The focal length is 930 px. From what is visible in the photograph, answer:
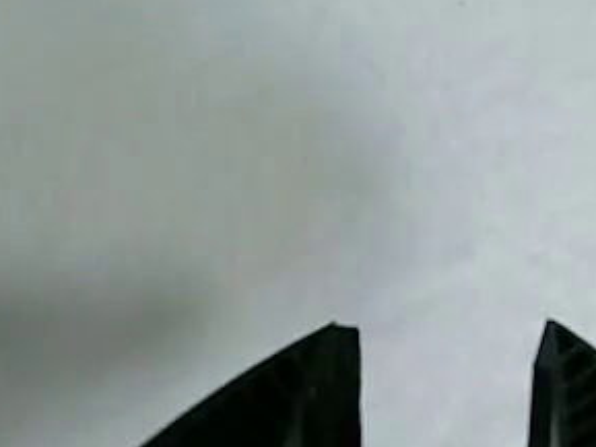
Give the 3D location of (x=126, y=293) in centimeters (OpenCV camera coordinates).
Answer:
(-3.0, 1.2, 16.8)

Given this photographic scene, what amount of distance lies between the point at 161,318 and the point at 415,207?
5.2 cm

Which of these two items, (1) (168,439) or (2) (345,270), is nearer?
(1) (168,439)

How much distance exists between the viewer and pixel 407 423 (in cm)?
16.9

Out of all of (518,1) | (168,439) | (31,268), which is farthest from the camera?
(518,1)

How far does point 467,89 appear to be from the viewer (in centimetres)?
18.9

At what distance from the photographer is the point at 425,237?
0.179m

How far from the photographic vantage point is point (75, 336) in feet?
0.542

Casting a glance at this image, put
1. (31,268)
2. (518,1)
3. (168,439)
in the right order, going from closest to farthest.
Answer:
(168,439) < (31,268) < (518,1)

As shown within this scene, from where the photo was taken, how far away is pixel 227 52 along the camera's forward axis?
0.183 meters

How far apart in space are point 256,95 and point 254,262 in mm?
33

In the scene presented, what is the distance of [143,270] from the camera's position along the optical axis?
17.0 cm

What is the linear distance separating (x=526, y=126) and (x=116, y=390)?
3.75 inches

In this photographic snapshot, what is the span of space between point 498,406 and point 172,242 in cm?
6.8

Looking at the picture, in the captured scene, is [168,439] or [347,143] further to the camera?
[347,143]

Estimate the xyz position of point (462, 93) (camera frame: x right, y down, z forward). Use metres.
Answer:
(0.034, -0.027, 0.188)

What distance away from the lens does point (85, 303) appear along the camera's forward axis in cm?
16.7

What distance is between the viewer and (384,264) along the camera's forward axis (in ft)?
0.578

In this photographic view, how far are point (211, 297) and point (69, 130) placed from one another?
40mm

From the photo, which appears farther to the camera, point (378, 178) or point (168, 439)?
point (378, 178)

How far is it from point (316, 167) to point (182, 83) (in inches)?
1.17

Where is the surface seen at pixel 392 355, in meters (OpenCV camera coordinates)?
(0.018, 0.025, 0.172)

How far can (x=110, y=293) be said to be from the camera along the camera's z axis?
168mm
